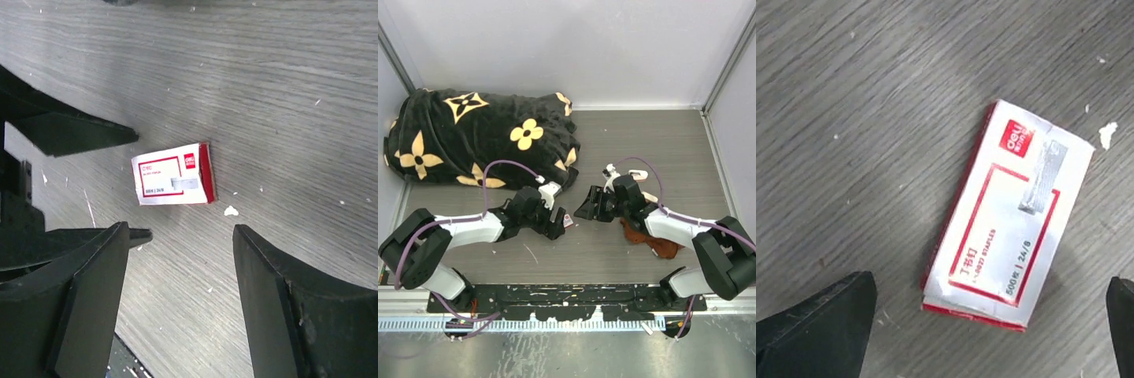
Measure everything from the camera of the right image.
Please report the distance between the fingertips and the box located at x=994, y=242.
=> The box located at x=994, y=242 is 0.5 inches away.
